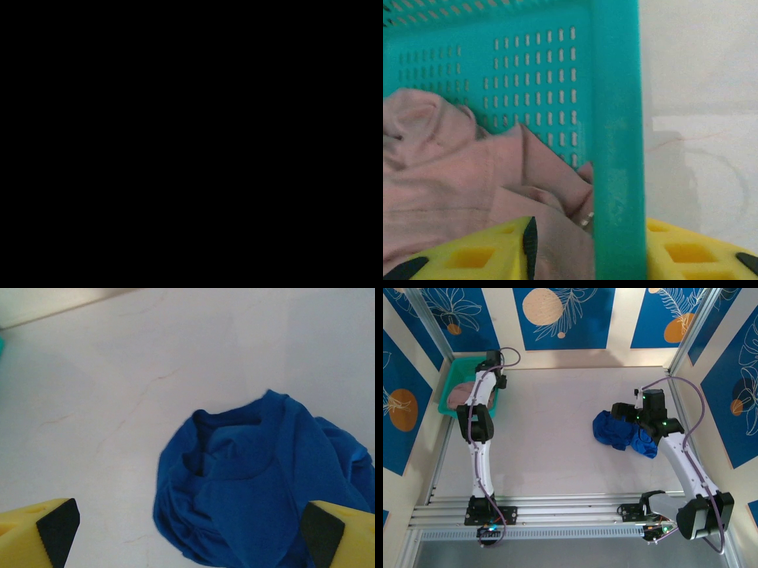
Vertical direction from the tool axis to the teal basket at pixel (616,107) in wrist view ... up
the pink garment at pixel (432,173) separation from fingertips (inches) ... 4
